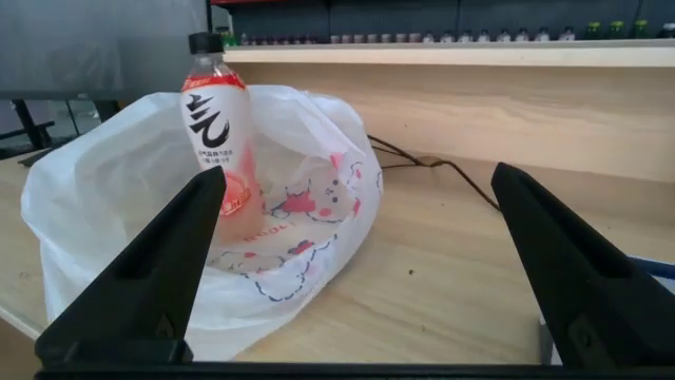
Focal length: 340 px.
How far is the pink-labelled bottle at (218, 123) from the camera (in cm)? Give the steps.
True span: about 20.6 cm
Opposite edges: (203, 32), (238, 240)
Span in the image = sqrt((238 - 203)^2 + (240 - 32)^2) = 211 px
Distance = focal length * true span / span in the image = 340 * 20.6 / 211 = 33.2 cm
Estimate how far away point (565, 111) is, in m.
0.461
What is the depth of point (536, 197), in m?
0.099
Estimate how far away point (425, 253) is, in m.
0.338
